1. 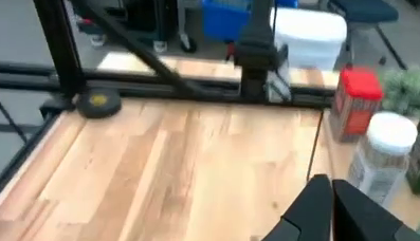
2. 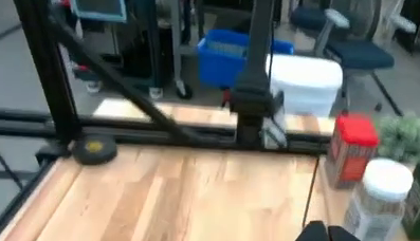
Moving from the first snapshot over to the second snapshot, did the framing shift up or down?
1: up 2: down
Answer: 1
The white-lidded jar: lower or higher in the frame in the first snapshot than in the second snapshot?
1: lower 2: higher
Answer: 2
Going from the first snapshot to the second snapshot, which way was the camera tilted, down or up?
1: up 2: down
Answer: 1
